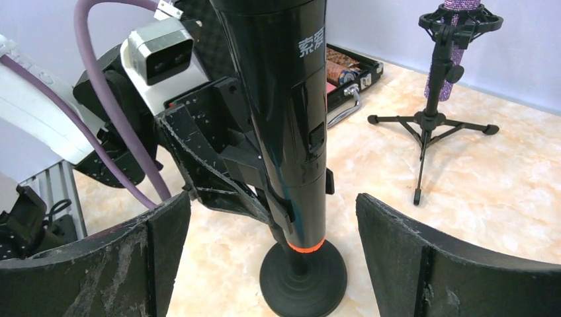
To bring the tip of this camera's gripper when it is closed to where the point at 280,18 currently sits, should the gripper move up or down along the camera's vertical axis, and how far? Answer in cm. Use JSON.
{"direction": "up", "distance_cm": 6.5}

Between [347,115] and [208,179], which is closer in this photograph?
[208,179]

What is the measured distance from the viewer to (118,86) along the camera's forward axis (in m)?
0.262

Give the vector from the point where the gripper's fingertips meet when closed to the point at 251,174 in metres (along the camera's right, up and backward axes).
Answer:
(-0.017, 0.011, -0.058)

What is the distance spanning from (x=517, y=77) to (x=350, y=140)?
12.42 inches

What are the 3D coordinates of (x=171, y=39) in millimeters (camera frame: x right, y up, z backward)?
(-79, 88, -207)

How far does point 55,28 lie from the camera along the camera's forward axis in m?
0.553

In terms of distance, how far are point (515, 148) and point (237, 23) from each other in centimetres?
49.6

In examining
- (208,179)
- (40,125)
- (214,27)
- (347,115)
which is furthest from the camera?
(214,27)

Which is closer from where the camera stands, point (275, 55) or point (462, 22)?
point (275, 55)

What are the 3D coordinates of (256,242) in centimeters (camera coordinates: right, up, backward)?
(-3.5, -11.8, -41.4)

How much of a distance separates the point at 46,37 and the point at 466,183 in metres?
0.786

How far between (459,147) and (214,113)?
393 mm

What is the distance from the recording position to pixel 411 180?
427 millimetres

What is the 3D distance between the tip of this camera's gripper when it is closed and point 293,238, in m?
0.071

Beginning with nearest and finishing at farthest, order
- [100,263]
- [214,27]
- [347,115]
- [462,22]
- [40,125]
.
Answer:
[100,263] < [40,125] < [462,22] < [347,115] < [214,27]

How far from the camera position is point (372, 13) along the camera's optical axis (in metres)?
0.658

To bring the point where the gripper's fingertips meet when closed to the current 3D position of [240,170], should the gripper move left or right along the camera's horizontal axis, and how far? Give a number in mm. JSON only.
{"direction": "left", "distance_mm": 26}

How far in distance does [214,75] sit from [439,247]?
2.094 feet

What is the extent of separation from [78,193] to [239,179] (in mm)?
528

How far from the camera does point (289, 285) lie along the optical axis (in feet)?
1.143

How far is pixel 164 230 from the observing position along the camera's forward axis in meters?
0.113

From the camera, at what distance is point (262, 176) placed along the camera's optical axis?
0.647ft

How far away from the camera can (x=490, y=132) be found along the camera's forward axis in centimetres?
44.6

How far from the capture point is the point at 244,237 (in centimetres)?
42.3

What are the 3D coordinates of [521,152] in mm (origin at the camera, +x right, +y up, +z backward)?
(356, 11, -418)

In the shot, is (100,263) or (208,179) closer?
(100,263)
